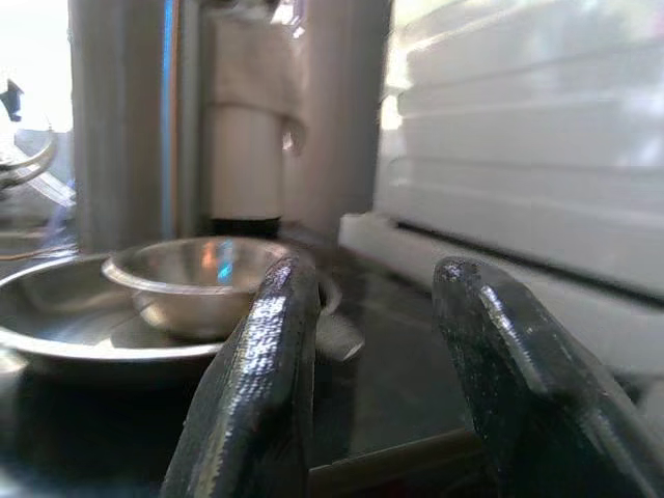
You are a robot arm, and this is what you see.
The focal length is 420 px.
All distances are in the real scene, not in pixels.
The direct distance between pixel column 330, row 306 and pixel column 570, row 80 works out to 11.2 inches.
Between pixel column 625, row 332 and pixel column 162, row 281, the distance is 13.2 inches.
Pixel column 330, row 306 has a depth from the camera of 9.1 inches.
The camera is separated from pixel column 162, row 281 by 10.8 inches.
The distance from pixel column 372, row 382 to pixel column 453, row 273 is 6.3 inches.
The depth at pixel column 541, row 309 is 2.7 inches.
When pixel column 570, row 80 and pixel column 372, row 382 are compared by camera distance, the farther is pixel column 570, row 80.
